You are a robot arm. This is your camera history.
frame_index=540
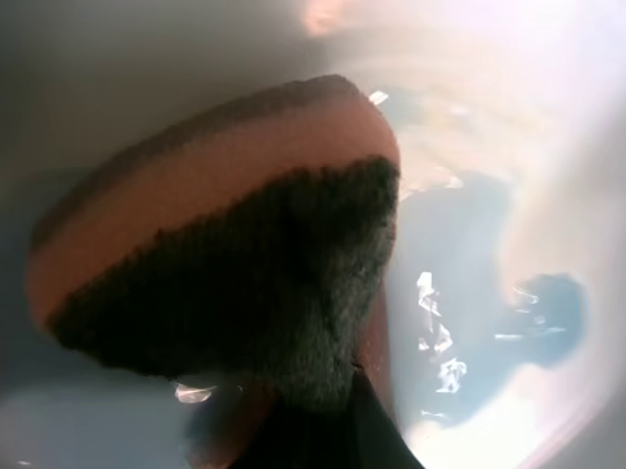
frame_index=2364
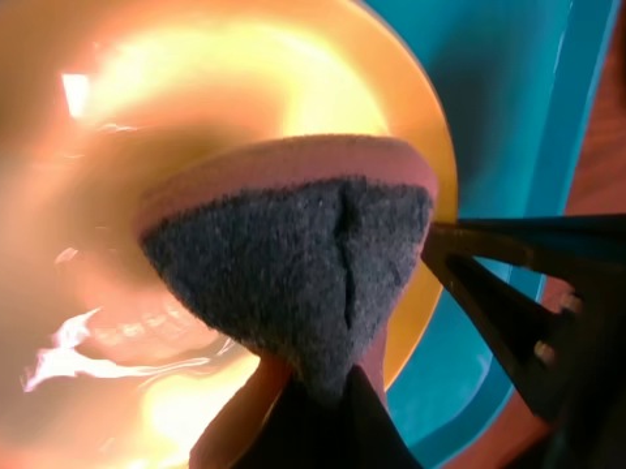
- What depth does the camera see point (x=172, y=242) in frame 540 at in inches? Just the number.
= 2.7
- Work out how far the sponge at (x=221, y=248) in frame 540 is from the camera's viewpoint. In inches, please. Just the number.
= 2.8
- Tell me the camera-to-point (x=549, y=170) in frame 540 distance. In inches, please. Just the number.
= 3.5
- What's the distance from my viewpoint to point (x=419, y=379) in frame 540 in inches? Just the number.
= 4.0
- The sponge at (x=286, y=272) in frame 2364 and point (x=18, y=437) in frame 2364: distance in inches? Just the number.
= 4.4
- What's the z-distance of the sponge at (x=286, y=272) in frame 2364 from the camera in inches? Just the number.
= 2.9
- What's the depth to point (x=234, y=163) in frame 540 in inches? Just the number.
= 2.8
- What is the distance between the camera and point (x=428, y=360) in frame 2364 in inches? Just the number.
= 9.7
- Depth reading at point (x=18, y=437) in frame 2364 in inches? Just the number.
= 5.0
